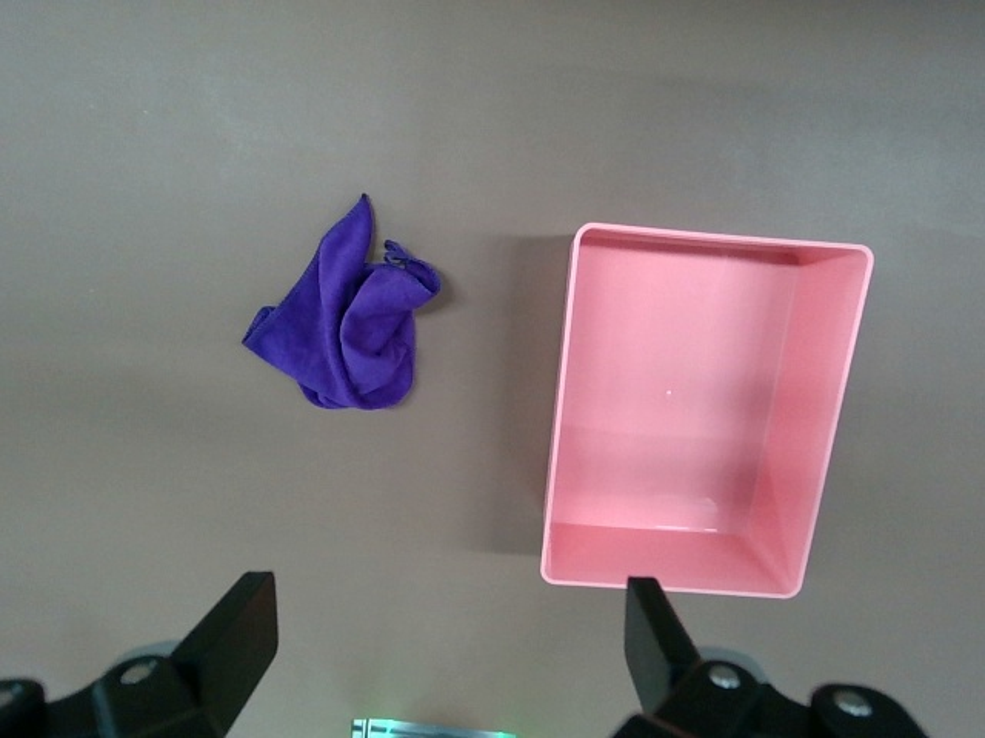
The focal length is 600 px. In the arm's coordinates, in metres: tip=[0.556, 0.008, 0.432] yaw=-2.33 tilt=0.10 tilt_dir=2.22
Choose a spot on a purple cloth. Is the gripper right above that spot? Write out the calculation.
Purple cloth: at (340, 331)
Going straight down, the gripper lands at: (487, 339)
Gap right in the picture ≈ -0.130 m
Gap up in the picture ≈ 0.018 m
Picture right, in the arm's axes = (cos(yaw), sin(yaw)) = (cos(-2.33), sin(-2.33)) = (-0.688, -0.725)
Picture up, in the arm's axes = (-sin(yaw), cos(yaw)) = (0.725, -0.688)
Move = gap right × picture right + gap up × picture up = -0.130 × (-0.688, -0.725) + 0.018 × (0.725, -0.688) = (0.102, 0.082) m
New position = tip + move = (0.556, 0.008) + (0.102, 0.082) = (0.658, 0.090) m
Distance to move = √(0.102² + 0.082²) = 0.131 m
Lined up (within 0.02 m)? 0.131 ≥ 0.02, so no
